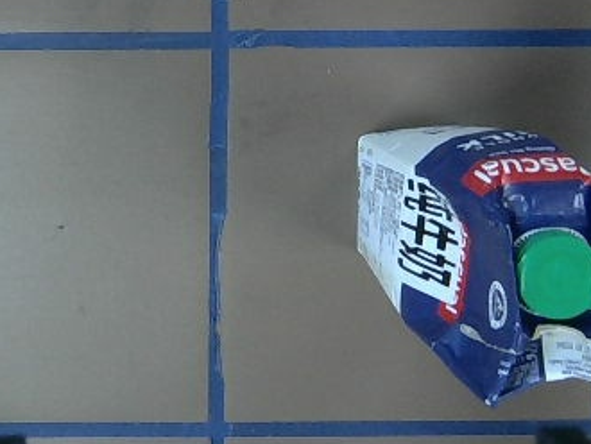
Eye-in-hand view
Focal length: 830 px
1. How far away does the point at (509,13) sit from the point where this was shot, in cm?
Approximately 47.8 cm.
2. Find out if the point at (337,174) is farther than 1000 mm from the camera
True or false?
false
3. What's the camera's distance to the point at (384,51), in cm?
I'd say 47.6 cm.
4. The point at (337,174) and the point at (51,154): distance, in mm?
Estimated: 169 mm.
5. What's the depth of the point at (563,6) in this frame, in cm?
About 47.9 cm.
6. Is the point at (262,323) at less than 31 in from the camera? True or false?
true
